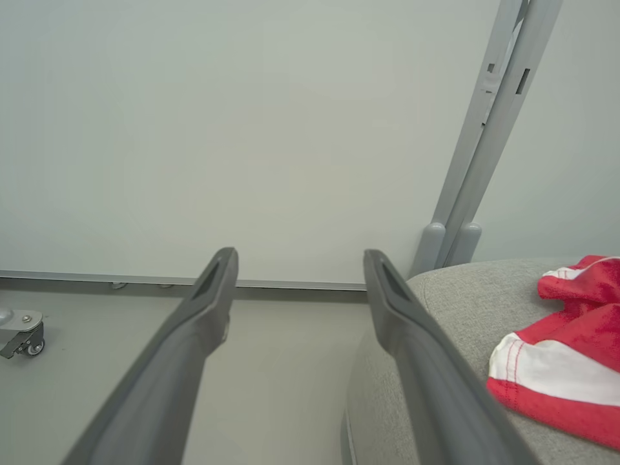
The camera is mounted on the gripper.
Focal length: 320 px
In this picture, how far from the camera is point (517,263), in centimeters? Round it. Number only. 34
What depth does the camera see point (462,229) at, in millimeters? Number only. 593
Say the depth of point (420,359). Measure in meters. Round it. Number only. 0.07
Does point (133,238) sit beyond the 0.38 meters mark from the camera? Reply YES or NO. YES
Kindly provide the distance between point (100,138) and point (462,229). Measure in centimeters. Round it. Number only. 63
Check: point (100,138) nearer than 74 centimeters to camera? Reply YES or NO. YES
